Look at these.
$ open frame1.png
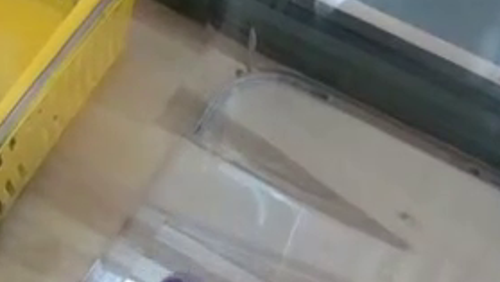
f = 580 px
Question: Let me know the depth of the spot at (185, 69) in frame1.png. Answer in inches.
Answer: Somewhere near 9.1 inches.

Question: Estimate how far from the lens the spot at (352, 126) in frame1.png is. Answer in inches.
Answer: I'd estimate 8.8 inches.

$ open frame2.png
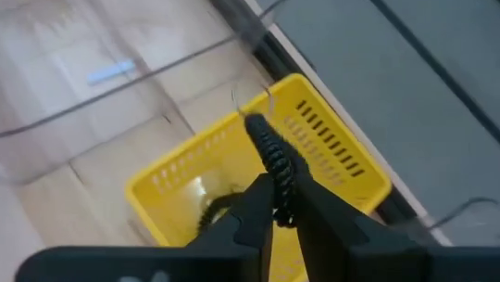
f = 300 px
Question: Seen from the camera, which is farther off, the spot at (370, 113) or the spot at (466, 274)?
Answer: The spot at (370, 113) is further.

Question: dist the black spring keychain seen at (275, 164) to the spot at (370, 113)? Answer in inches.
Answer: Somewhere around 53.6 inches.

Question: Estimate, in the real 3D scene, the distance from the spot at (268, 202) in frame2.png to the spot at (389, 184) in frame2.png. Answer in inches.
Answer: Approximately 6.7 inches.

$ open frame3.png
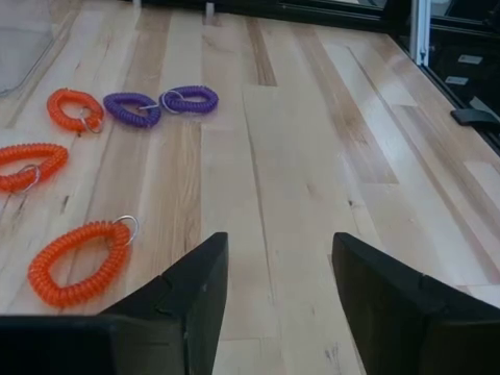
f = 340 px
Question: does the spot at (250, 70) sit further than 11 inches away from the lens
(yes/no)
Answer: Yes.

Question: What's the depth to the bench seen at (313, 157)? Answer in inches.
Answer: About 12.6 inches.

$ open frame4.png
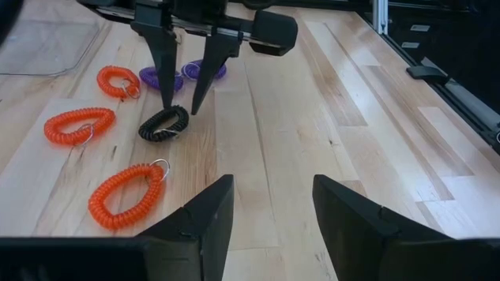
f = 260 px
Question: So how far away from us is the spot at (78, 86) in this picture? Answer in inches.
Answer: I'd estimate 12.0 inches.

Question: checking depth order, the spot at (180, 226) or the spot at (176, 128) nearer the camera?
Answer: The spot at (180, 226) is closest.

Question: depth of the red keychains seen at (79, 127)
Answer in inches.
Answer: Close to 10.1 inches.

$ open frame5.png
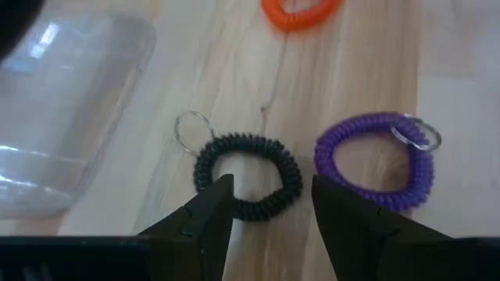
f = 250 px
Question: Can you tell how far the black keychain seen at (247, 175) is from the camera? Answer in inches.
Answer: Looks like 5.5 inches.

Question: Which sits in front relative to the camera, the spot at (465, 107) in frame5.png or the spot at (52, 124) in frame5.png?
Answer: I'd say the spot at (465, 107) in frame5.png.

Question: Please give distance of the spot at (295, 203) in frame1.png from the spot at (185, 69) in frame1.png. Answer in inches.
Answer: Roughly 2.7 inches.

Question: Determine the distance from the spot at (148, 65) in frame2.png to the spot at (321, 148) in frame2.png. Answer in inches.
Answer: 6.6 inches

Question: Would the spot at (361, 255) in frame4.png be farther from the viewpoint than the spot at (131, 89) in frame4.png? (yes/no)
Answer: No.

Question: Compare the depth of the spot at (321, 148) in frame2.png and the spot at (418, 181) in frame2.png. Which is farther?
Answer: The spot at (418, 181) in frame2.png is more distant.

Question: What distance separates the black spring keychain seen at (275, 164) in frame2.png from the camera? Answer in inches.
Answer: It's about 4.3 inches away.

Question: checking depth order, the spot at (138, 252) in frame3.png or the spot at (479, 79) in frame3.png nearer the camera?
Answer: The nearer one is the spot at (138, 252) in frame3.png.

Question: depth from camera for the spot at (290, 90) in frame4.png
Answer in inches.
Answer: 13.5 inches, roughly.

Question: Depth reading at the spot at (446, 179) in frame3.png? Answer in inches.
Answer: The spot at (446, 179) in frame3.png sits about 12.9 inches away.

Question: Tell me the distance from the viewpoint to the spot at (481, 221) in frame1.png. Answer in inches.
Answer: Around 8.3 inches.

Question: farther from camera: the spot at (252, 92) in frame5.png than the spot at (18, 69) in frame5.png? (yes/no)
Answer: No.

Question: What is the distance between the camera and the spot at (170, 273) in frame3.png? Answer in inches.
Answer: That's 3.0 inches.

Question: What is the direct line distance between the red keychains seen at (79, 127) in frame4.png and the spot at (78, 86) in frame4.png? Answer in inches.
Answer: About 3.0 inches.

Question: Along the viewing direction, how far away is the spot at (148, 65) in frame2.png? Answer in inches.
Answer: Its depth is about 10.5 inches.

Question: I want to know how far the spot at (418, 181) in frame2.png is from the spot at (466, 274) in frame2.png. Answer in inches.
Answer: About 57.0 inches.

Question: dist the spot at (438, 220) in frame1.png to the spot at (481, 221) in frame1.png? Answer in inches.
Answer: Close to 0.6 inches.

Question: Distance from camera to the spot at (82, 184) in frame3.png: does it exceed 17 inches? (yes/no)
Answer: No.

